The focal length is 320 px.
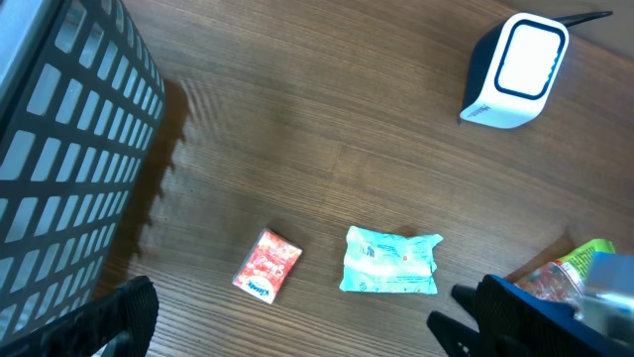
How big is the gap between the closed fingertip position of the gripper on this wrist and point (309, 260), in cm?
32.3

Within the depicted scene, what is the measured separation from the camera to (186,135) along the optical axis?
39.6 centimetres

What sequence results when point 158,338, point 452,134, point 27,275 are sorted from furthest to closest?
point 452,134 > point 158,338 > point 27,275

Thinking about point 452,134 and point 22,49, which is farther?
point 452,134

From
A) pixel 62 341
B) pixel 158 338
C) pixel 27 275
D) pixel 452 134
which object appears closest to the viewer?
pixel 62 341

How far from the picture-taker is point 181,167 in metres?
0.393

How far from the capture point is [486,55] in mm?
404

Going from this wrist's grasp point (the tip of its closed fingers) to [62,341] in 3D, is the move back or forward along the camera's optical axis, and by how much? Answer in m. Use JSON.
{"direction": "back", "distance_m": 0.033}

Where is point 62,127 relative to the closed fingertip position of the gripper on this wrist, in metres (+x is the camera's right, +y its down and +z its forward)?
(-0.154, -0.065, 0.098)

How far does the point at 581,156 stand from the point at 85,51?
2.014 feet

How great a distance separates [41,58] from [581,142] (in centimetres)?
62.8

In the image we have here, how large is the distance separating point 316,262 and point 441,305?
0.183 metres

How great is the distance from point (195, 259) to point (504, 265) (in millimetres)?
419

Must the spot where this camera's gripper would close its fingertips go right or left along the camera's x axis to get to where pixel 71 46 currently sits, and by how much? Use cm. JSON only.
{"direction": "left", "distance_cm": 13.6}

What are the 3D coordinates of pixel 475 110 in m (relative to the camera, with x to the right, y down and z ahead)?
(0.206, -0.091, 0.421)

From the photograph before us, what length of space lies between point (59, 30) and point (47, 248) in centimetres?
14.9

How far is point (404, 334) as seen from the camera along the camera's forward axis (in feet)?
1.394

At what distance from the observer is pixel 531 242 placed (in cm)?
46.1

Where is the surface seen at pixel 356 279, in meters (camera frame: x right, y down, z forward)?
(0.047, 0.124, 0.400)

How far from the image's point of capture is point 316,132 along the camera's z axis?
42.1 cm

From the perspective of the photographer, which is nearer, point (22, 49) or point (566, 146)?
point (22, 49)

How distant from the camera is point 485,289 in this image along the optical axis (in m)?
0.090

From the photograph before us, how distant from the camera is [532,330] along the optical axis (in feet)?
0.233

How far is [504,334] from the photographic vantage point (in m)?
0.082

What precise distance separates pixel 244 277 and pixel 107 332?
0.998 feet

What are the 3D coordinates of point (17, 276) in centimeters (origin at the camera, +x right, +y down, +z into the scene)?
(-18.8, 6.0, 19.9)

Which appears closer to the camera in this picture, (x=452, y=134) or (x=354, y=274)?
(x=354, y=274)
